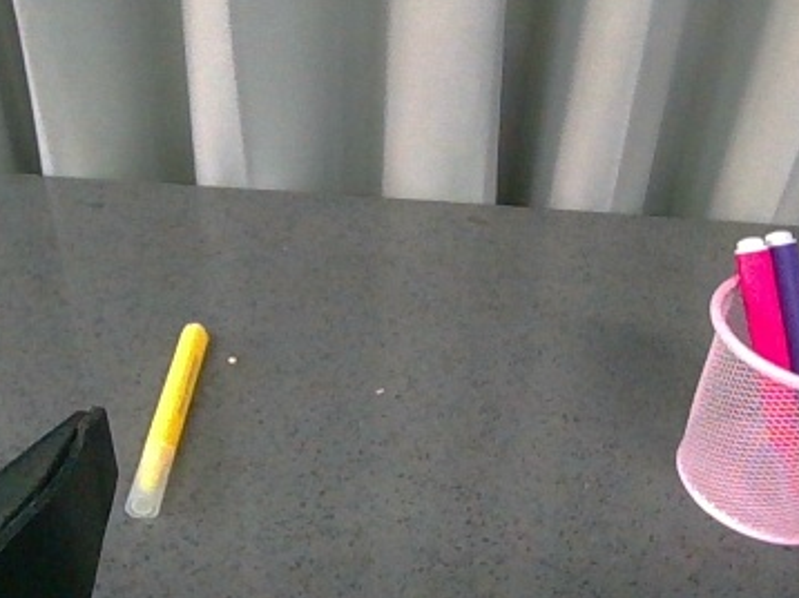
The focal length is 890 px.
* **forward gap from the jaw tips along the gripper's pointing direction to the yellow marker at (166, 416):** 271 millimeters
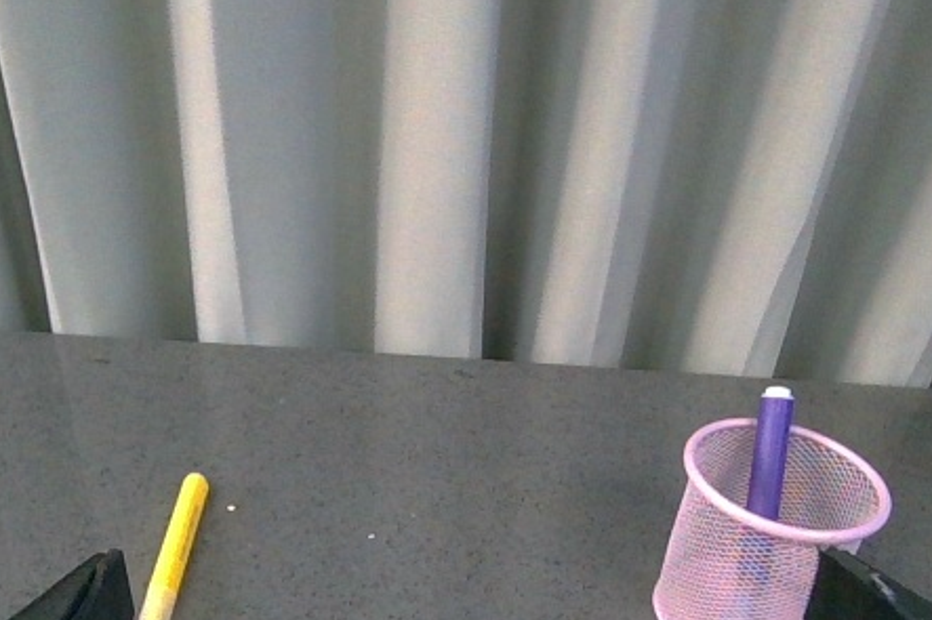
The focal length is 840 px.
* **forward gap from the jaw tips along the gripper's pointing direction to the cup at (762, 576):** 205 millimeters
